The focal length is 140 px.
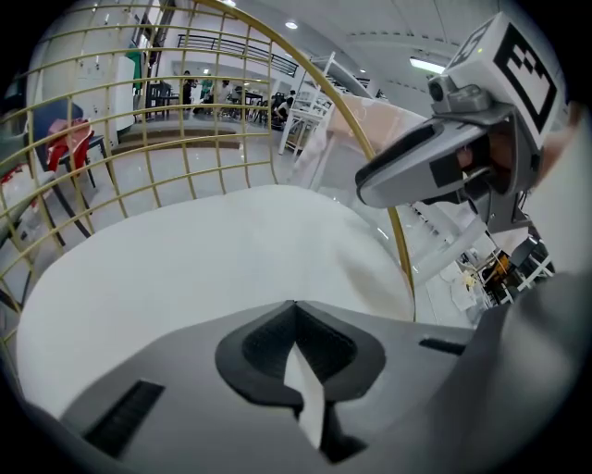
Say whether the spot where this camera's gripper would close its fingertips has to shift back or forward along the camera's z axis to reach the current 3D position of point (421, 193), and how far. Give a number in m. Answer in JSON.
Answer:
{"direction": "back", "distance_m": 0.033}

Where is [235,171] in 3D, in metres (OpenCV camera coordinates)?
(-0.591, -0.637, 1.266)

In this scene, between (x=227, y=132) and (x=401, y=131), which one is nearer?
(x=401, y=131)

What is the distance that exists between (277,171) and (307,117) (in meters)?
0.931

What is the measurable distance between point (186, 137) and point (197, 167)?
99.0cm

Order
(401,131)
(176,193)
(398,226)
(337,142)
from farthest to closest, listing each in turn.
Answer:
1. (176,193)
2. (337,142)
3. (401,131)
4. (398,226)

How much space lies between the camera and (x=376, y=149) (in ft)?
1.485

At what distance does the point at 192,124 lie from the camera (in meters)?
1.623

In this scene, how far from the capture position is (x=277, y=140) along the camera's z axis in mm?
2663

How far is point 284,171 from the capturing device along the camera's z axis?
1.750 metres

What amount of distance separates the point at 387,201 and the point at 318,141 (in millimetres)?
694

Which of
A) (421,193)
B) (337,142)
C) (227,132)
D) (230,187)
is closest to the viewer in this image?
(421,193)

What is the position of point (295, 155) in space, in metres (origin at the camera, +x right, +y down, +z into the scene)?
(0.018, -1.551, 2.513)

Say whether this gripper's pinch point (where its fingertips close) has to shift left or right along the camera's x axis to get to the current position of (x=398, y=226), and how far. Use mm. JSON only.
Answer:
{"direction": "right", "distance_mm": 141}

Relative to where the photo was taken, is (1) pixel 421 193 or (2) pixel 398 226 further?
(2) pixel 398 226

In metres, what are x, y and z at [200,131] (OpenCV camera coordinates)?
(-1.416, -1.558, 1.576)

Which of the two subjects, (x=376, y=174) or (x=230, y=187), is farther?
(x=230, y=187)

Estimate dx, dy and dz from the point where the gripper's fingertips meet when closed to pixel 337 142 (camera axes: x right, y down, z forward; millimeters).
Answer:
(201, -514, 489)

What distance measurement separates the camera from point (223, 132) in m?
1.800

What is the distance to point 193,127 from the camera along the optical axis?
1.565m

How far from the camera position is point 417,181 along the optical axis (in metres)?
0.073

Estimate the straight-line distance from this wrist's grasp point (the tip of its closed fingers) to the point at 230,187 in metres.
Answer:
1.154

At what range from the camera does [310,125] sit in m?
2.260

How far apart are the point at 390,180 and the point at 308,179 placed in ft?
2.514

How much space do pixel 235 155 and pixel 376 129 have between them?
68.60 inches

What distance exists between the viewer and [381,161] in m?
0.122

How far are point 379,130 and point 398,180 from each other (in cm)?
54.5
